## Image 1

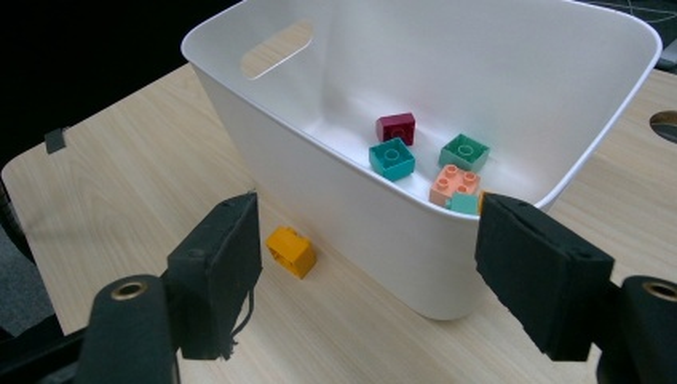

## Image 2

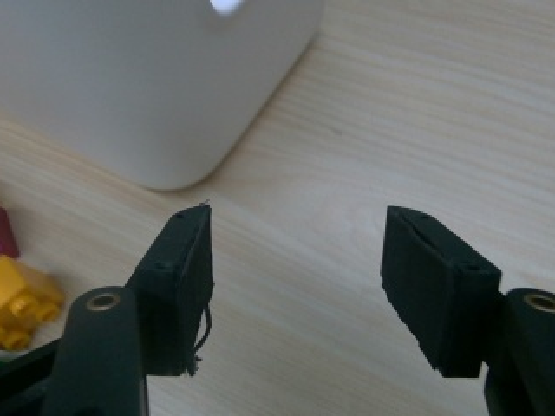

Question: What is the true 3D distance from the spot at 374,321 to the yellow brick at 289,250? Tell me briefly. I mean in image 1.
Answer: ~8.2 centimetres

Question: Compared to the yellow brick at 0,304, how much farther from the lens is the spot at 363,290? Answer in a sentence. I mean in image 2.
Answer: The spot at 363,290 is 3.2 centimetres farther back.

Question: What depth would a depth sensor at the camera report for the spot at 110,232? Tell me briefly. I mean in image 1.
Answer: Approximately 33.6 centimetres.

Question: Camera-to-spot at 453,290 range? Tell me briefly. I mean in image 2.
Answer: 7.2 centimetres from the camera.

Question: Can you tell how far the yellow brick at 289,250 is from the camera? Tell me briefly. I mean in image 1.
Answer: Close to 26.4 centimetres.

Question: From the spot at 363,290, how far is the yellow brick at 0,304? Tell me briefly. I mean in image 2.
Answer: ~14.9 centimetres

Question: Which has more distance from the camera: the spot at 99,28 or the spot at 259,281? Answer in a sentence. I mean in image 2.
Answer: The spot at 259,281 lies farther out.

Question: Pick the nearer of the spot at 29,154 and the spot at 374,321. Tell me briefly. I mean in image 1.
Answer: the spot at 374,321

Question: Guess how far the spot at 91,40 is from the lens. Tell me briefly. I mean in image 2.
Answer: 10.8 centimetres from the camera.

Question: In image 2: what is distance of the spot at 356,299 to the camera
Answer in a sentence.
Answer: The depth is 17.1 centimetres.

